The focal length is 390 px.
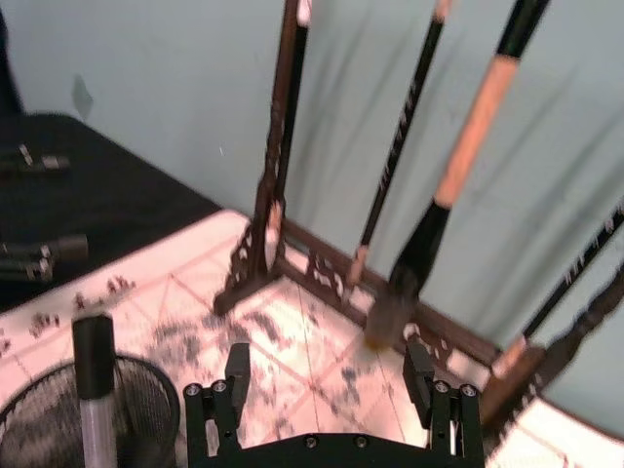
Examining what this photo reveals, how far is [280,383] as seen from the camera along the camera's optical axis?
1.088ft

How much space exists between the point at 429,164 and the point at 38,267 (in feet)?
1.052

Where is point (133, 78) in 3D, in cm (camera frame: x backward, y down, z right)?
(-54.9, -22.5, -25.5)

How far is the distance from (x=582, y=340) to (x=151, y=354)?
0.322 metres

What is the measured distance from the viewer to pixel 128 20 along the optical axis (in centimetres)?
50.6

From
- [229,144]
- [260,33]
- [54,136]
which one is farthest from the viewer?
[54,136]

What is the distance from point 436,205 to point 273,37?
271 millimetres

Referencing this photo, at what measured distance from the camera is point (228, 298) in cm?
37.5

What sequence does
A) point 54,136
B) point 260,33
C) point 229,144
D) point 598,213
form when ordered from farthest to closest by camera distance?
point 54,136 → point 229,144 → point 260,33 → point 598,213

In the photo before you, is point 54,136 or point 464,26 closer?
point 464,26

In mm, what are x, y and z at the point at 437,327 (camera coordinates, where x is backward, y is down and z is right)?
(-283, 69, 94)

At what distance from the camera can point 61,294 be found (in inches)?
14.51

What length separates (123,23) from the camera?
0.514 metres

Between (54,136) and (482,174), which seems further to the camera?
(54,136)

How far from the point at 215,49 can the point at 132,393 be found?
0.372 meters

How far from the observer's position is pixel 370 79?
34.9 cm

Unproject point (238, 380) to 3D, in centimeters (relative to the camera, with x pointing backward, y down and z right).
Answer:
(-14.1, 5.4, -2.6)

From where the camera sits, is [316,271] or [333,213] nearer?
[316,271]

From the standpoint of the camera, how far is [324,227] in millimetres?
457

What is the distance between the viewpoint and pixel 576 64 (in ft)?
0.869

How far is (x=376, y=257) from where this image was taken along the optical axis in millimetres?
431

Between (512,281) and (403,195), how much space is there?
0.128 m

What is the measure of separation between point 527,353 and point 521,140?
164 millimetres
